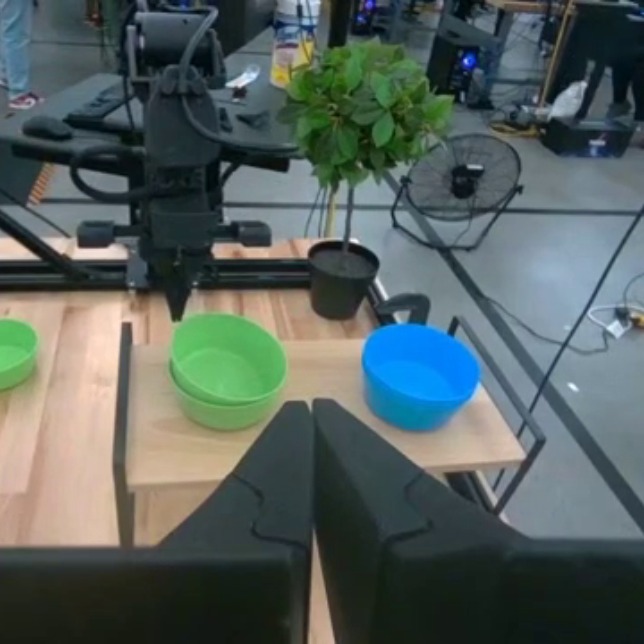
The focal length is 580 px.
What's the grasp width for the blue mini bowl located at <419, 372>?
118 mm

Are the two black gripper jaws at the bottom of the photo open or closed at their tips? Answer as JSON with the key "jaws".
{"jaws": "closed"}

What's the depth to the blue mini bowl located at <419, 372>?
627 mm

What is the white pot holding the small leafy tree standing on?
The pot is black, not white, and it stands on the wooden table.

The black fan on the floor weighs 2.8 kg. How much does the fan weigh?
2.8 kg

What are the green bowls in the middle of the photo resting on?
They are resting on a small stand with a wooden top and black metal sides.

